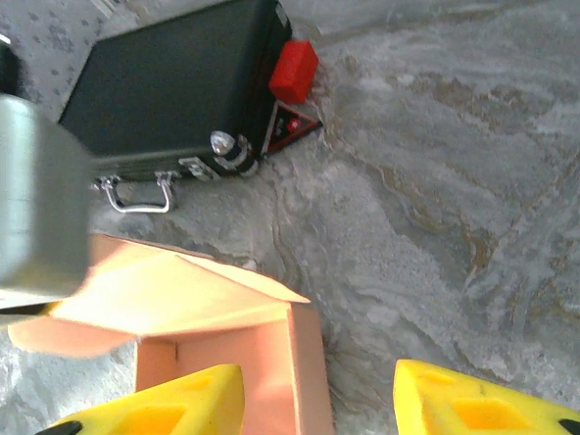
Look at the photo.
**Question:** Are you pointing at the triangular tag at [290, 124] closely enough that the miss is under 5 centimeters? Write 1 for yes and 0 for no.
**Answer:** 1

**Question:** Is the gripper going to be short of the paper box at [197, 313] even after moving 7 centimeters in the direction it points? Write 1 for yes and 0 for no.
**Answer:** 1

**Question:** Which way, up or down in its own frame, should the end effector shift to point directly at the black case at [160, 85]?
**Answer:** In the end effector's frame, the vertical direction toward the black case at [160, 85] is up.

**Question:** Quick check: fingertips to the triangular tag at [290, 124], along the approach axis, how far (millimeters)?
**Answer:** About 337 millimeters along the axis.

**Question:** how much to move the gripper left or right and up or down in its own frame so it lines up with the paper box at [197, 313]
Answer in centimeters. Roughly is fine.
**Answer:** The alignment correction needed for the paper box at [197, 313] in the gripper's frame is 8 centimeters left and 9 centimeters down.

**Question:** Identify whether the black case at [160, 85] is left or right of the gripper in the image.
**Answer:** Confirmed: left.

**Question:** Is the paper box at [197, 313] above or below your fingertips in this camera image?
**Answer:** The paper box at [197, 313] appears above the fingertips in the camera image.

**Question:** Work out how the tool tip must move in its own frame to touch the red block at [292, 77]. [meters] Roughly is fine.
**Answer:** The hand-frame displacement from the fingertips to the red block at [292, 77] is 0.02 meters left, 0.05 meters up and 0.35 meters forward.

